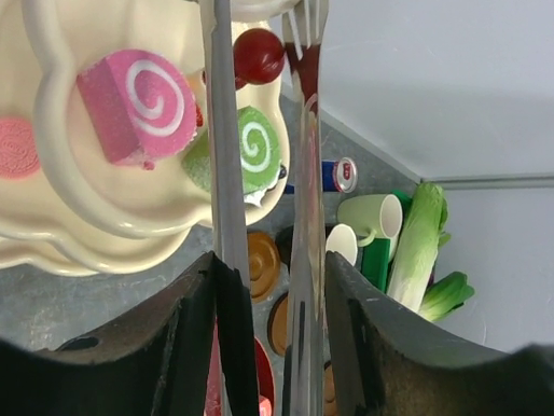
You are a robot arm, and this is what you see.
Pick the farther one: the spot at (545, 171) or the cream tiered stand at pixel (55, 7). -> the spot at (545, 171)
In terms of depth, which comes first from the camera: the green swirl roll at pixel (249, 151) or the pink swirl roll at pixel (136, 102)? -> the pink swirl roll
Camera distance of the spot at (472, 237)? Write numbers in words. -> one hundred four centimetres
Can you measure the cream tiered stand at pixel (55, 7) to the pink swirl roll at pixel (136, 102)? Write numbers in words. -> six centimetres
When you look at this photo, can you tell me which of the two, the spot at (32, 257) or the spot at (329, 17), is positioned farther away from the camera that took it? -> the spot at (329, 17)
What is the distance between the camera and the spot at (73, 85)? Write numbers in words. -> twenty-one centimetres
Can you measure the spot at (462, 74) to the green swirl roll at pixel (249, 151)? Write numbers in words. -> forty-nine centimetres
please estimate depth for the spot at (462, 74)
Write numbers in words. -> sixty-two centimetres
